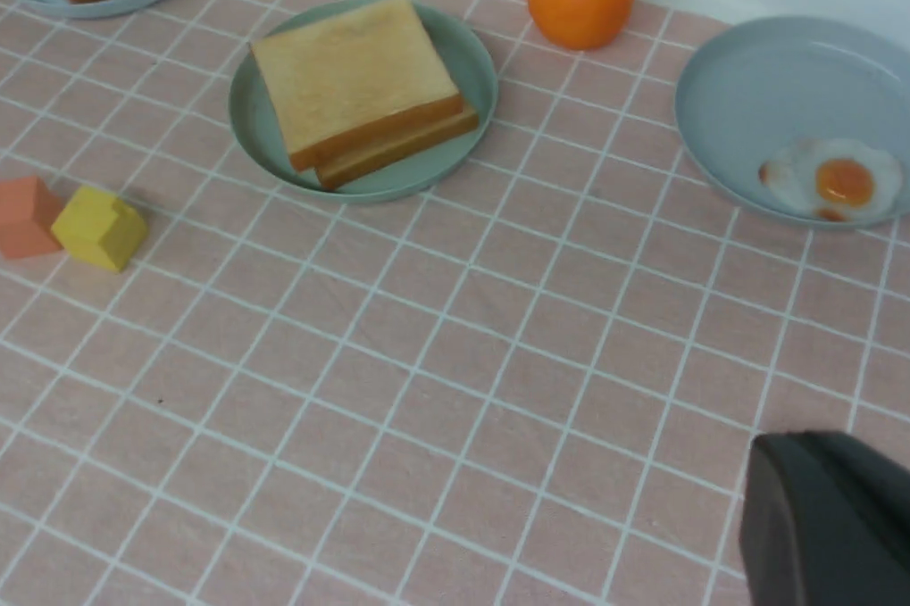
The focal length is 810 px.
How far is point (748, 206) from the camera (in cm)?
51.1
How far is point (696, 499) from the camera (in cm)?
43.4
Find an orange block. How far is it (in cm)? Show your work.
Position in the image: (21, 207)
Endpoints: (14, 179), (26, 256)
Apparent size = sqrt((26 - 14)**2 + (256 - 179)**2) = 78 px
Real size ~ 4.8 cm
Depth = focal length * real size / apparent size = 810 * 4.8 / 78 = 49.8 cm
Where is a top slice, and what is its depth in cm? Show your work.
Position in the image: (354, 73)
Endpoints: (274, 107), (435, 49)
Apparent size = sqrt((435 - 274)**2 + (107 - 49)**2) = 171 px
Real size ~ 11.3 cm
Depth = focal length * real size / apparent size = 810 * 11.3 / 171 = 53.5 cm
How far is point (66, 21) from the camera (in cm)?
63.7
